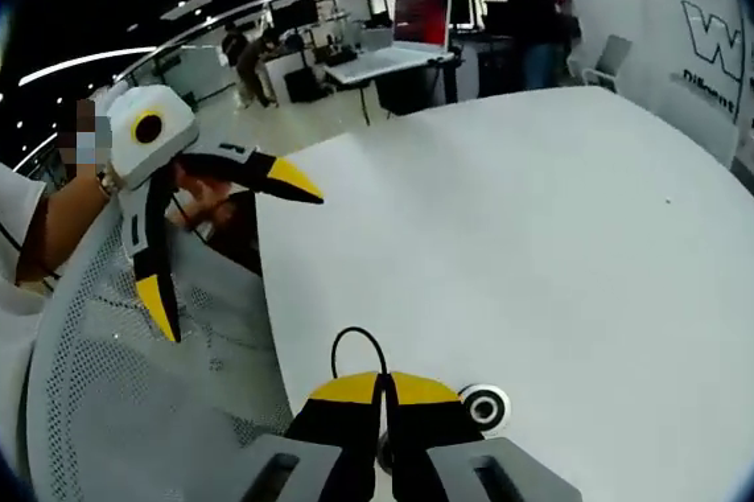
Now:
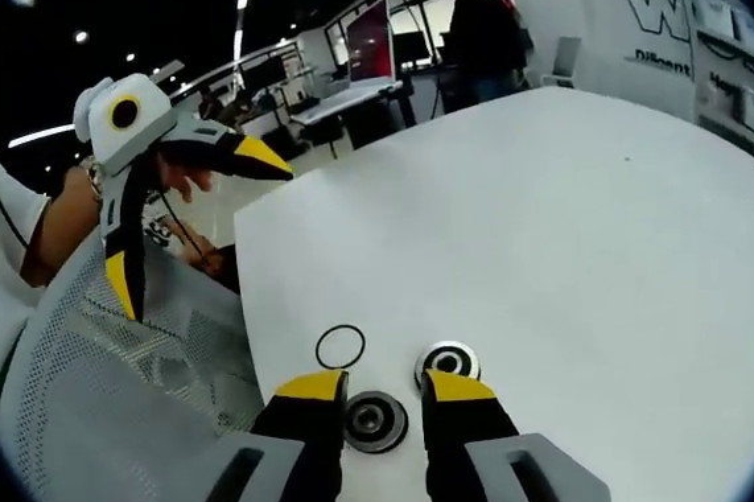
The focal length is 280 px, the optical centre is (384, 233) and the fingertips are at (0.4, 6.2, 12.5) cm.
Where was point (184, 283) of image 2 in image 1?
[189, 258]
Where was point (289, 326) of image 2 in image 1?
[311, 317]
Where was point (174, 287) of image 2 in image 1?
[180, 264]
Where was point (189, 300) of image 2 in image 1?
[195, 275]
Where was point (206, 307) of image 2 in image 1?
[216, 283]
